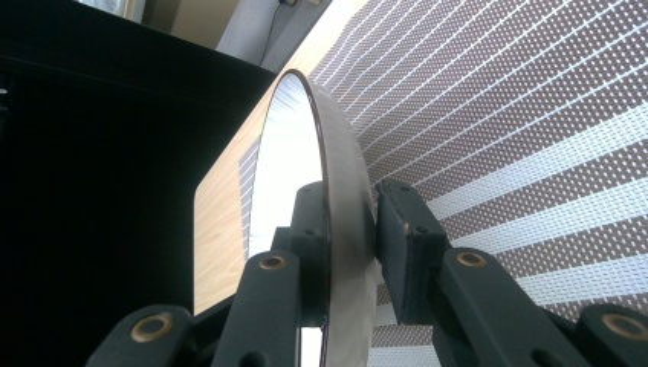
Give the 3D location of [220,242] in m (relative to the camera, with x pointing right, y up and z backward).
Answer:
(-0.137, -0.079, -0.444)

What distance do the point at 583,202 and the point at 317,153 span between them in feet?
0.415

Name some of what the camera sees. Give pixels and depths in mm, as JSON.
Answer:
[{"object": "bowl", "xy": [298, 153], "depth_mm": 207}]

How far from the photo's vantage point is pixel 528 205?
5.37 inches

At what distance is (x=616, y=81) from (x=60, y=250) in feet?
4.213

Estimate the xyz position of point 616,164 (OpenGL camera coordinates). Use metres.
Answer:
(0.102, 0.007, -0.115)

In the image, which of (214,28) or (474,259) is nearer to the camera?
(474,259)

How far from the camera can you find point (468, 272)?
0.211ft

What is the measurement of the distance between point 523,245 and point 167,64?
1.302 meters

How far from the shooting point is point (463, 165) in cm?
16.2

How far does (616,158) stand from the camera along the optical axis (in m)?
0.115

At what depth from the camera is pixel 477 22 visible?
0.539 ft

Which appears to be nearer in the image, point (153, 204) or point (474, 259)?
point (474, 259)

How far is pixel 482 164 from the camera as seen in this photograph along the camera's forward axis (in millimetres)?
155

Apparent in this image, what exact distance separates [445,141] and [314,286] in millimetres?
124

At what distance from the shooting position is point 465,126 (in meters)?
0.164

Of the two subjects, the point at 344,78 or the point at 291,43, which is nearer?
the point at 344,78

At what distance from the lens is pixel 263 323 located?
5.3cm
